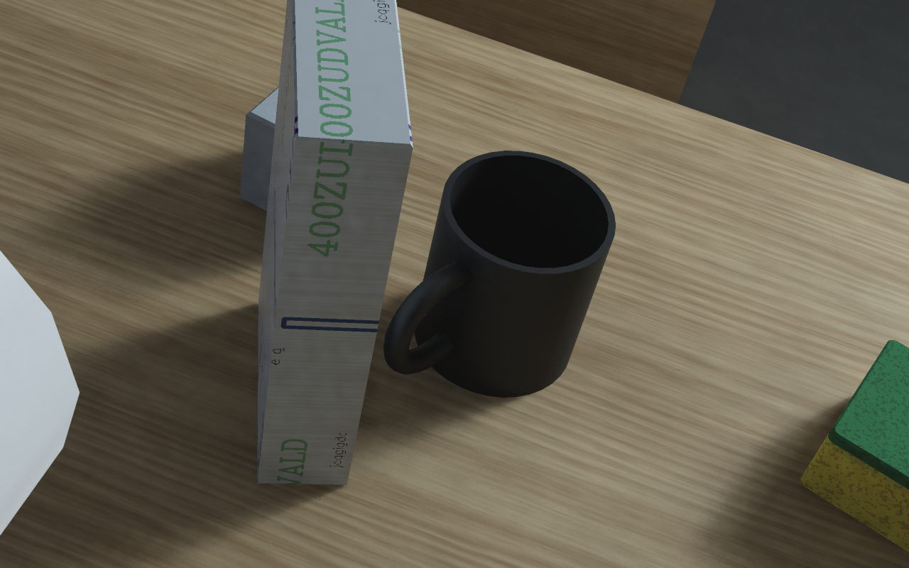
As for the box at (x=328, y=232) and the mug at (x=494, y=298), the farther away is the mug.
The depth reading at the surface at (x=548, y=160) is 21.3 in.
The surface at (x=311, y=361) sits 17.7 in from the camera.
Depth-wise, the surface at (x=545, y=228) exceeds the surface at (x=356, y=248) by 6.1 in.
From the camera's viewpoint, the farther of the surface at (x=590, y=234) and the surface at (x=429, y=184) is the surface at (x=429, y=184).
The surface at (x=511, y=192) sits 21.9 in from the camera.
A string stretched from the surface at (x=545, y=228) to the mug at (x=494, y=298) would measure 2.7 in.
